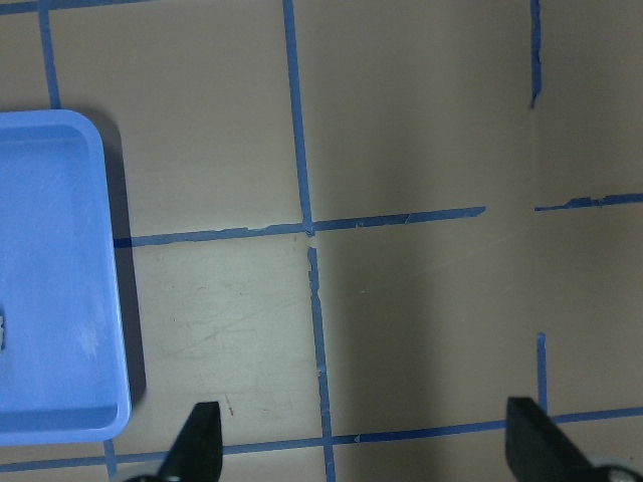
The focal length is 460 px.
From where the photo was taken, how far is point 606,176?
0.482 metres

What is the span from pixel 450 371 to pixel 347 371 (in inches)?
4.44

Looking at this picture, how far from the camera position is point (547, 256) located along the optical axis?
49.2 cm

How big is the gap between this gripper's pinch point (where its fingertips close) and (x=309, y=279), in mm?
331

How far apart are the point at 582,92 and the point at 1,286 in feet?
2.067

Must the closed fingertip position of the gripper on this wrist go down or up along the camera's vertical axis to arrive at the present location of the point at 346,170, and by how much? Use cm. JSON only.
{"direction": "up", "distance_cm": 13.0}

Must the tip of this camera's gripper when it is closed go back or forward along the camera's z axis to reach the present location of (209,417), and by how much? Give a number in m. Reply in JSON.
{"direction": "back", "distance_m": 0.026}

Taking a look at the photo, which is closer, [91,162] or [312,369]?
[91,162]

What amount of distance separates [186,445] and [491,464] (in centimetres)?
50.2

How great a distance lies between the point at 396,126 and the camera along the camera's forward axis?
0.471 metres

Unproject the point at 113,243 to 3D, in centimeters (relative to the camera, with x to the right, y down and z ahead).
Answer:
(-21.0, 0.3, 45.9)

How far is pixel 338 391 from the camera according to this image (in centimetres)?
50.6

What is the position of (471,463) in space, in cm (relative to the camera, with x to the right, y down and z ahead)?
(16.4, 25.1, 52.1)

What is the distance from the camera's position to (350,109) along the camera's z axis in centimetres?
46.8

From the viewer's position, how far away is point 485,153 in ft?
1.562

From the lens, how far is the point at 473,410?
1.681 ft

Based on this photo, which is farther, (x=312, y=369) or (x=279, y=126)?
(x=312, y=369)

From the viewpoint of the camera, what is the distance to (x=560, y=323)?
19.74 inches

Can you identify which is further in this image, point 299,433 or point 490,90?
point 299,433

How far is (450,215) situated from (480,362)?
0.165m

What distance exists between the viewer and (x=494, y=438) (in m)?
0.518

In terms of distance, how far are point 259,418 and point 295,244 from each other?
0.196m

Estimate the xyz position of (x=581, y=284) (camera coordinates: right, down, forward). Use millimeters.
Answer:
(273, 48, 497)

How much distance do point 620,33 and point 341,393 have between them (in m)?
0.469

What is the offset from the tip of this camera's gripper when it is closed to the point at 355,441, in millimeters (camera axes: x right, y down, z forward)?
(21, 164, 354)
